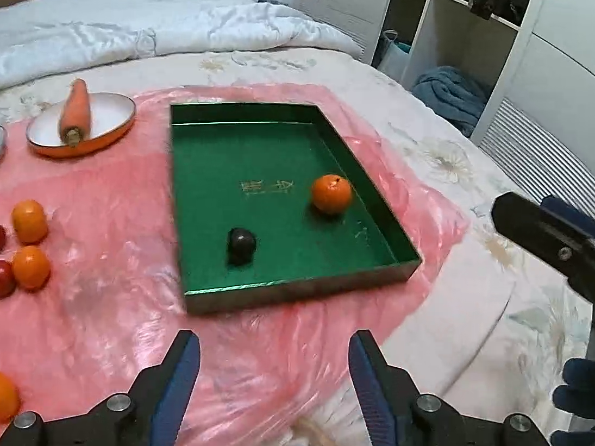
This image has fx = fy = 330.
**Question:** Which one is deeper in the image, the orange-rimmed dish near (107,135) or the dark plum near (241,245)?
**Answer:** The orange-rimmed dish.

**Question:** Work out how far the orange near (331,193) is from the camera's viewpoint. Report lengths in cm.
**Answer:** 33.8 centimeters.

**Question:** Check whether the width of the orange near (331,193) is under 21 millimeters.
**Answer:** No.

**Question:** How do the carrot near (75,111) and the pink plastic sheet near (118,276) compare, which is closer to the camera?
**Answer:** The pink plastic sheet.

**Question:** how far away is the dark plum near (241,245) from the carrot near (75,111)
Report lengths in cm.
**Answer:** 31.5 centimeters.

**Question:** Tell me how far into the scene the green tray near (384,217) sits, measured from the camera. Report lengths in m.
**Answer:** 0.350 meters.

